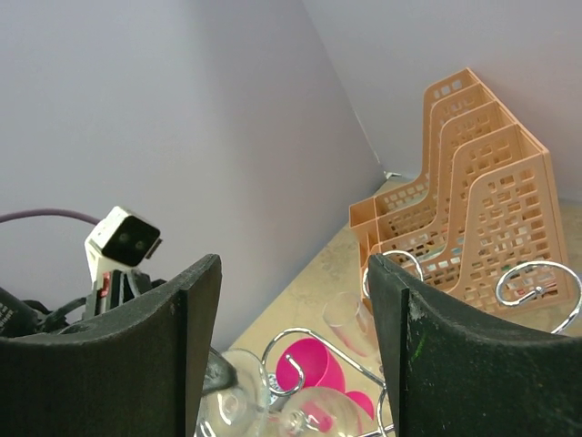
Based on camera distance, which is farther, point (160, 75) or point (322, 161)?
point (322, 161)

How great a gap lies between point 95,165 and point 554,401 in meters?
0.756

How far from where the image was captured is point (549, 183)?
406 millimetres

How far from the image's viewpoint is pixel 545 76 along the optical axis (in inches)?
22.01

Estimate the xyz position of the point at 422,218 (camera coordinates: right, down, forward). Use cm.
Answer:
(26.2, -0.9, 74.4)

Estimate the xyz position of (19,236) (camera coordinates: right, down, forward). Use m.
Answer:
(-0.500, 0.023, 0.634)

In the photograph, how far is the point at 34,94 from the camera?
0.600 metres

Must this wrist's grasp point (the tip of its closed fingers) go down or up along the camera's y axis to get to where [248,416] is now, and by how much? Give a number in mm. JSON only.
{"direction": "down", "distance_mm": 99}

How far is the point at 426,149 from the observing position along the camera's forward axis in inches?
29.07

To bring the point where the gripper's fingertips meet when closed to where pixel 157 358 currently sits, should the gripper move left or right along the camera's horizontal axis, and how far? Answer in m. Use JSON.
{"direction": "left", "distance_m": 0.031}

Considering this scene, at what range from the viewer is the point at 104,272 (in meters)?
0.287

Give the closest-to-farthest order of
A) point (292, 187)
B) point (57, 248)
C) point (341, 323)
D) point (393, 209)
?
1. point (341, 323)
2. point (57, 248)
3. point (393, 209)
4. point (292, 187)

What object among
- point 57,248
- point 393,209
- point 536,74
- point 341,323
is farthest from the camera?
point 393,209

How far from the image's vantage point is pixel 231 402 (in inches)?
8.77

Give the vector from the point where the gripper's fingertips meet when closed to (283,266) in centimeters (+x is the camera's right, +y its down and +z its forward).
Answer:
(-3.4, 9.5, 77.6)

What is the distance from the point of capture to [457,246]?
0.580 metres

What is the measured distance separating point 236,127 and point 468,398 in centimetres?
78.3

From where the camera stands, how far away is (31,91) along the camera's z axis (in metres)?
0.598

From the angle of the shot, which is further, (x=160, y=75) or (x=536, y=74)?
(x=160, y=75)

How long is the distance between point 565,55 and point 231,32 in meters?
0.599

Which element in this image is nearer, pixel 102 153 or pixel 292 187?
pixel 102 153

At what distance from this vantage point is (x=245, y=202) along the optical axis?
2.739 feet

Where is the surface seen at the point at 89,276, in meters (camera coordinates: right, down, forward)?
(-0.409, 0.104, 0.697)

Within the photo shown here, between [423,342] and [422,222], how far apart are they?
70.6 cm

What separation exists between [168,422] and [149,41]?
0.744 metres

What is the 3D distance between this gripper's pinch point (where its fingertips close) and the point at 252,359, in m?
0.112

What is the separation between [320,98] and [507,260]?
588mm
